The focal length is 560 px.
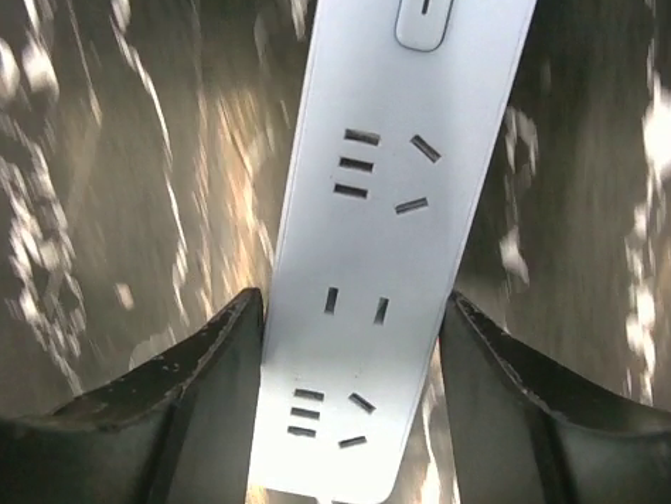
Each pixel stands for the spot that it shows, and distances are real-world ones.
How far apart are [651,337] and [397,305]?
0.083 m

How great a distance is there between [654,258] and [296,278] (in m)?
0.100

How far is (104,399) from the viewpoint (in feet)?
0.262

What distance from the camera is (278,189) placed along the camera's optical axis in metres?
0.162

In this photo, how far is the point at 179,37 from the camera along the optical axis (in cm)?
15.2

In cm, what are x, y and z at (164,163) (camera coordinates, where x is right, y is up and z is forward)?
(-5.1, 2.6, 16.6)

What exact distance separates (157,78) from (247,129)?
2.9 cm

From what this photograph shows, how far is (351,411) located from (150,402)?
75mm

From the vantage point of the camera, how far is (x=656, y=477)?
1.66 inches

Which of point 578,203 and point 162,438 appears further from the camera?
point 578,203

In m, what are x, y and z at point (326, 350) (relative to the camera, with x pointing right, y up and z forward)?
(-0.002, -0.024, 0.138)

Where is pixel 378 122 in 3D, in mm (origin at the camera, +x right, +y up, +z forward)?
(9, 27, 117)

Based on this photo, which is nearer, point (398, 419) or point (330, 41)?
point (330, 41)

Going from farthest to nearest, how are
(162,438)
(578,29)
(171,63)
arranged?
(171,63), (578,29), (162,438)

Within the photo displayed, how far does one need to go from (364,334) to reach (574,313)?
67mm

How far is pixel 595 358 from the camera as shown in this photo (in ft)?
0.537

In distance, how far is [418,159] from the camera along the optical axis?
0.389ft

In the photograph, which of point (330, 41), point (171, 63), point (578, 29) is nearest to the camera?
point (330, 41)

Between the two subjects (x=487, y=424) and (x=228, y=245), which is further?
(x=228, y=245)

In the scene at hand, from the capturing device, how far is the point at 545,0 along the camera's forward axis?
132 mm

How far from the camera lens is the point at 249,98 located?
154 mm

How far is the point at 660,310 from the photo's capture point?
0.508 ft

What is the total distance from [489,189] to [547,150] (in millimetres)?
18
